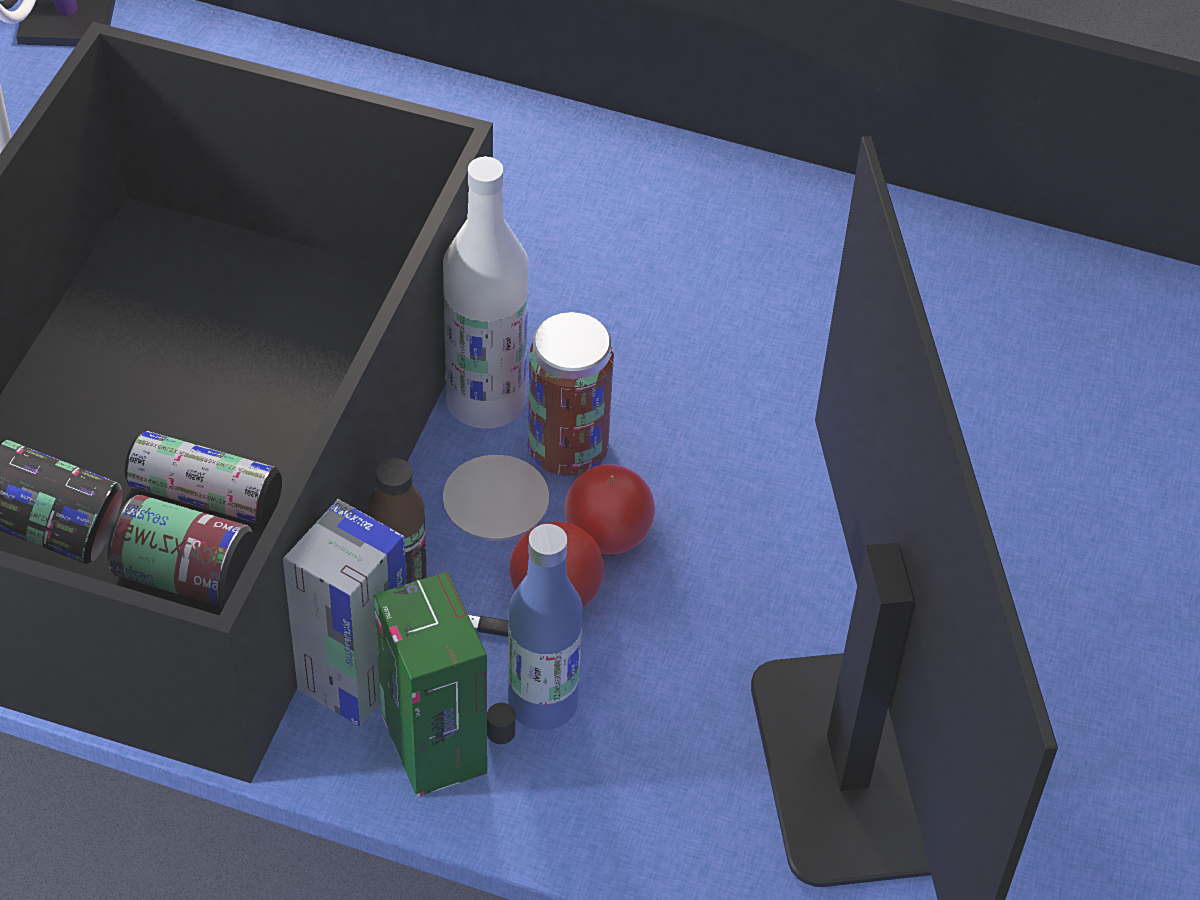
* **depth of the box seen at x=341, y=607:** 1.90 m
* **range to the coaster seen at x=495, y=497:** 2.18 m
* **the cap seen at x=501, y=723 camera depth:** 2.00 m
* **depth at pixel x=129, y=252:** 2.36 m
* **pixel x=467, y=471 depth:** 2.20 m
* **camera range to the plug seen at x=490, y=625:** 2.09 m
* **pixel x=887, y=716 depth value:** 2.04 m
* **depth reading for pixel x=814, y=97:** 2.41 m
